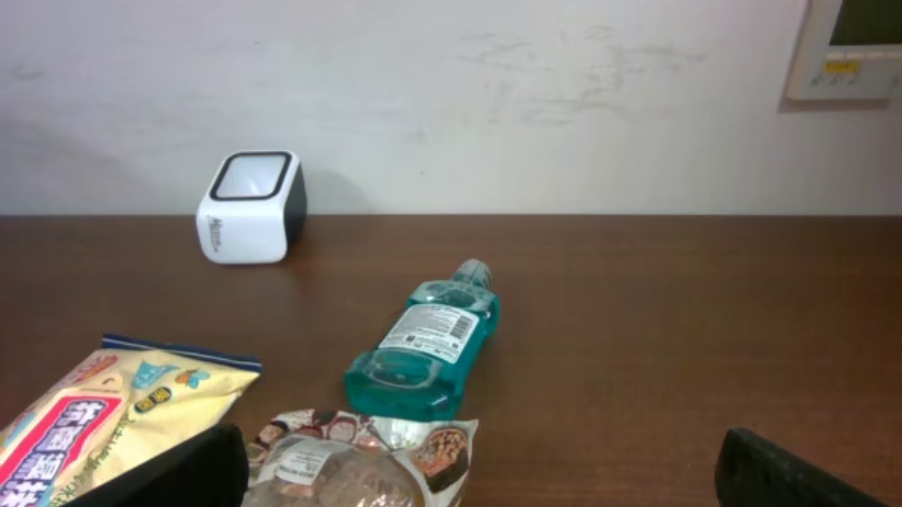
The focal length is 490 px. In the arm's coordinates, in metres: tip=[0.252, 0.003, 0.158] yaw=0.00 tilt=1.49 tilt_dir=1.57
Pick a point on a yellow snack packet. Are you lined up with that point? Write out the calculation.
Yellow snack packet: at (146, 394)
Going straight down, the gripper lands: below the image
Offset right in the image ≈ -0.207 m
Offset up in the image ≈ 0.156 m
Image right, in the arm's axes = (cos(yaw), sin(yaw)) = (cos(0.00), sin(0.00)) = (1.000, 0.000)
Image up, in the arm's axes = (-sin(yaw), cos(yaw)) = (0.000, 1.000)
Move = offset right × image right + offset up × image up = -0.207 × (1.000, 0.000) + 0.156 × (0.000, 1.000) = (-0.207, 0.156) m
Target = tip + move = (0.252, 0.003) + (-0.207, 0.156) = (0.045, 0.159) m
Distance to move = √((-0.207)² + 0.156²) = 0.259 m
Lined up (within 0.02 m)? 0.259 ≥ 0.02, so no
